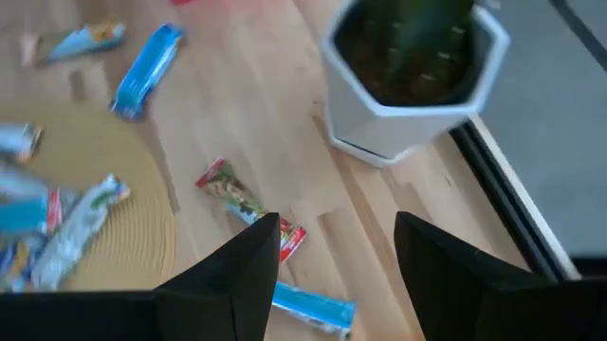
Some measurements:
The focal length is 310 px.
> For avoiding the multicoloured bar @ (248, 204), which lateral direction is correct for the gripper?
right
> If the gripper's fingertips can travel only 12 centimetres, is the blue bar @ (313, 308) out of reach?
yep
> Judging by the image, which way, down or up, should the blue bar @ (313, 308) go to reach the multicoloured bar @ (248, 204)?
up
